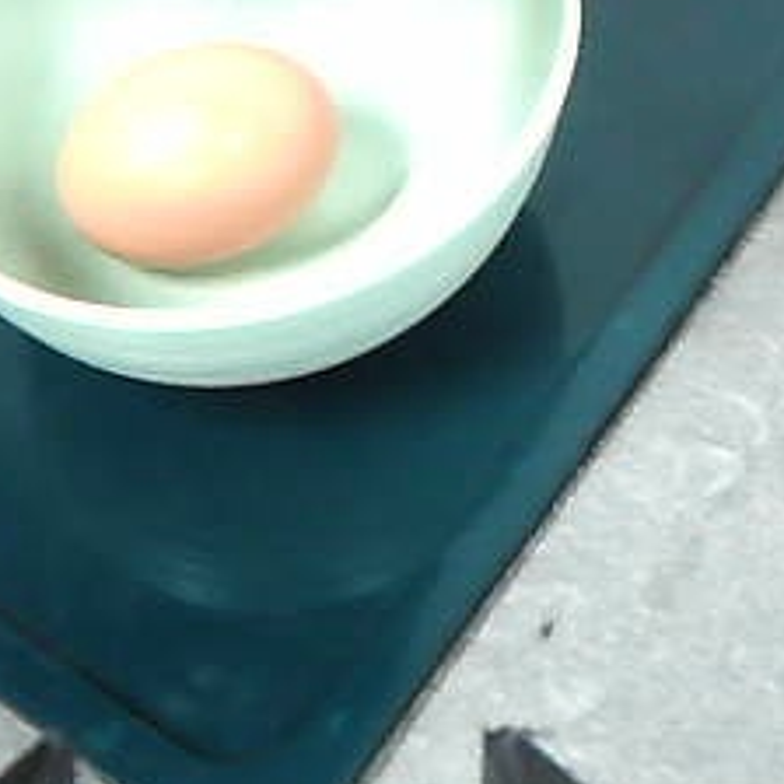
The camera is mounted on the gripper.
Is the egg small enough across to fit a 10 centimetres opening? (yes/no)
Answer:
Yes.
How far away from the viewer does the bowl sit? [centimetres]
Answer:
32.6 centimetres.
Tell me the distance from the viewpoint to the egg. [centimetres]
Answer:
30.4 centimetres.
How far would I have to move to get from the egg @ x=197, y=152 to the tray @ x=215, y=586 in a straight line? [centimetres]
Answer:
8.3 centimetres.
